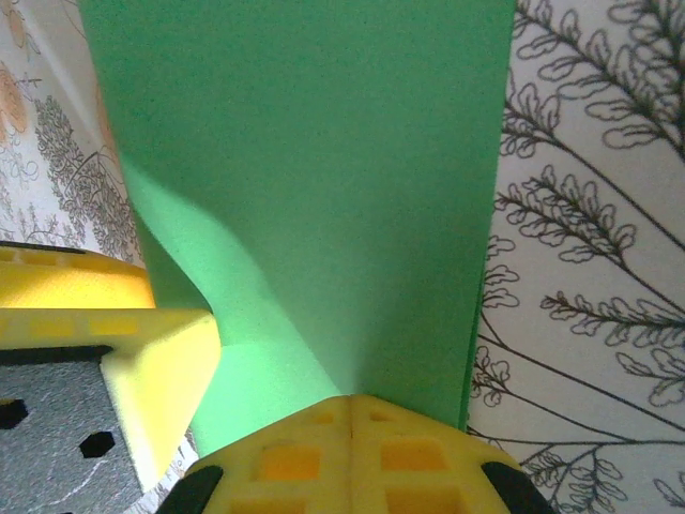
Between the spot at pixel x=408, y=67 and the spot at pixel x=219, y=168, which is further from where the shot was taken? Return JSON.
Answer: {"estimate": "spot at pixel x=219, y=168"}
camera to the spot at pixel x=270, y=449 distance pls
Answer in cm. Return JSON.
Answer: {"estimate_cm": 7.0}
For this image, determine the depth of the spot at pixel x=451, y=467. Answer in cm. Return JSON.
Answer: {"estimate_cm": 6.3}
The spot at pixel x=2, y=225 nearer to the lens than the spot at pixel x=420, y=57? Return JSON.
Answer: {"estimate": false}
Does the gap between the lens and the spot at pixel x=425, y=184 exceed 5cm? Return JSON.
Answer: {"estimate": true}
